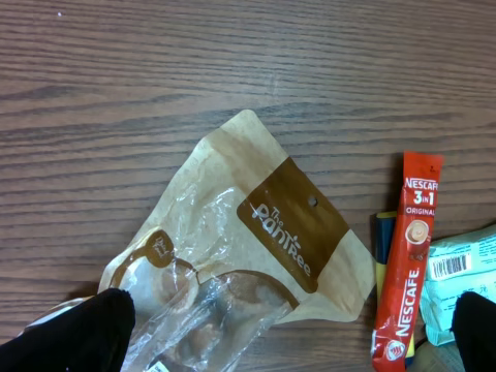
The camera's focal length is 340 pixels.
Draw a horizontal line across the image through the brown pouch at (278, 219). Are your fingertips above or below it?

Below.

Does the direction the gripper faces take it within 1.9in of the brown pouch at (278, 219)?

Yes.

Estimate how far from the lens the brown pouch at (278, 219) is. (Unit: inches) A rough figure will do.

8in.

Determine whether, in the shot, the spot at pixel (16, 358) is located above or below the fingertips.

Below.

